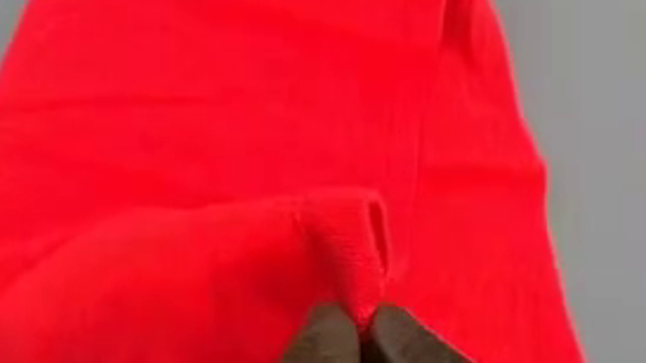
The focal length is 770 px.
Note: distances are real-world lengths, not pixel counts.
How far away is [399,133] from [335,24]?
0.056m

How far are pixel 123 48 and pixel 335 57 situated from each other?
86mm

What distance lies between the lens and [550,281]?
331 millimetres

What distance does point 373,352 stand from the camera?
9.2cm

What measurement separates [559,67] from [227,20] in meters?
0.186

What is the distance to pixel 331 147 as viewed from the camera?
30.2 centimetres

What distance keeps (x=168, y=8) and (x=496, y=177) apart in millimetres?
156

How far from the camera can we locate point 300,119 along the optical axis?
304 millimetres

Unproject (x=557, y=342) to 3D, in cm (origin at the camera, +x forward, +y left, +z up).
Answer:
(31.4, -9.4, -6.5)

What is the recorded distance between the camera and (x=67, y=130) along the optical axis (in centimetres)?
28.3

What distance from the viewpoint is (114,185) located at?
27.2 cm

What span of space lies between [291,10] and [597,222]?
16.8cm

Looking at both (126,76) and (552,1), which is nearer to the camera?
(126,76)

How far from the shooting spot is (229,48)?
0.314 m

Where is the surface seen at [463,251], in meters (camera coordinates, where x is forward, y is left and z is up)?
(0.321, -0.057, -0.029)

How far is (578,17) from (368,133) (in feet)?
0.619

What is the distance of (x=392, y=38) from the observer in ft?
1.104

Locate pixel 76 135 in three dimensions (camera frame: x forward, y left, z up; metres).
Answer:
(0.282, 0.091, 0.017)

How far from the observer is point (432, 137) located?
1.079 feet
